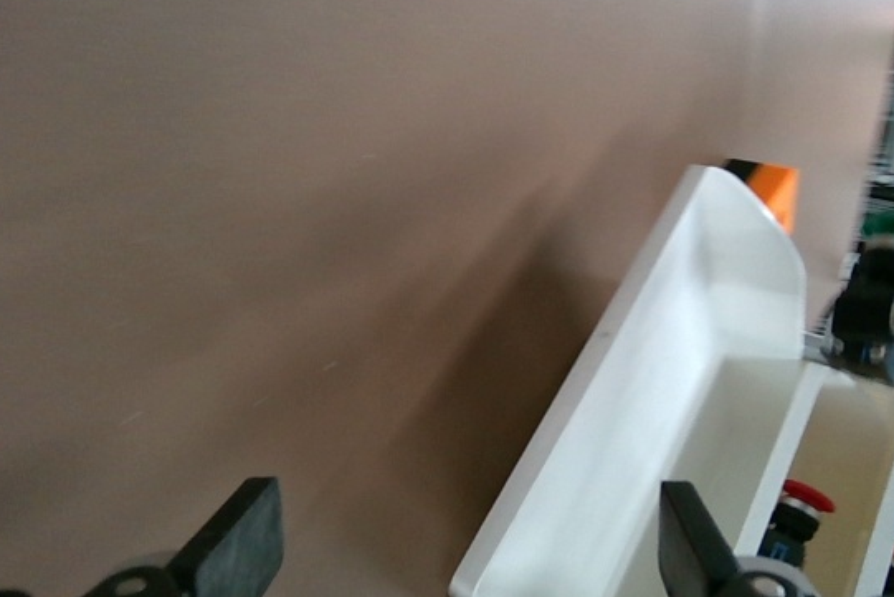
Q1. What is the Euclidean distance from the gripper fingertips to the red-capped button at [803, 498]? Roughly is fine.
A1. 36 centimetres

